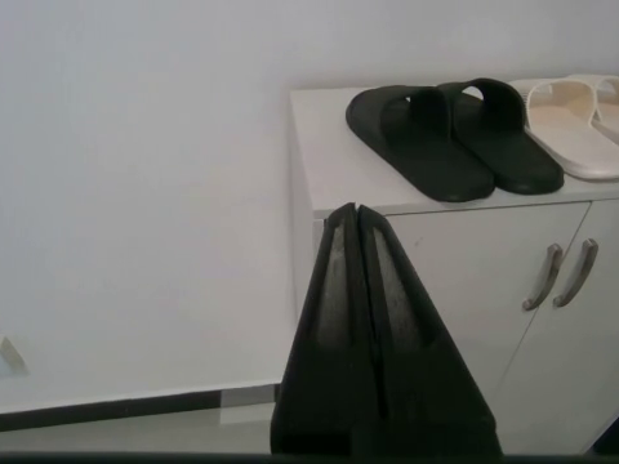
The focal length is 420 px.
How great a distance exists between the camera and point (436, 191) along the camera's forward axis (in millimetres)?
366

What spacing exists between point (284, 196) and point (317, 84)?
0.19 metres

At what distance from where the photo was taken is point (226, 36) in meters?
0.57

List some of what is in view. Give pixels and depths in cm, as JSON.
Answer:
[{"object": "cabinet door", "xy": [453, 297], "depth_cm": 46.0}]

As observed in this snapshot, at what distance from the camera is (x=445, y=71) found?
2.082 feet

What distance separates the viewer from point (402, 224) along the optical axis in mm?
379

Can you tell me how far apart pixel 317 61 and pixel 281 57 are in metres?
0.05

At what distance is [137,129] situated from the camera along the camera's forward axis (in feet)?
2.04

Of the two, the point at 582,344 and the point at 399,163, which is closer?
the point at 399,163

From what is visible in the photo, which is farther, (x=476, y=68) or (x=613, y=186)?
(x=476, y=68)

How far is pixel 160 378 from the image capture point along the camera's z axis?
0.97 m

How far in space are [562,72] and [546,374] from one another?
476mm

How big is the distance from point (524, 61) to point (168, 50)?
529mm

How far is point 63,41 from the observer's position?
0.55 meters

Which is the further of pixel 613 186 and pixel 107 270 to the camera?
pixel 107 270

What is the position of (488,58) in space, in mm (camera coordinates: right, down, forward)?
(271, -264, 631)

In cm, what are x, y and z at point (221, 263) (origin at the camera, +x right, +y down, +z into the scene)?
(-16.6, 5.9, 78.9)

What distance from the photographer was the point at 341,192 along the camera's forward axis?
0.37 meters
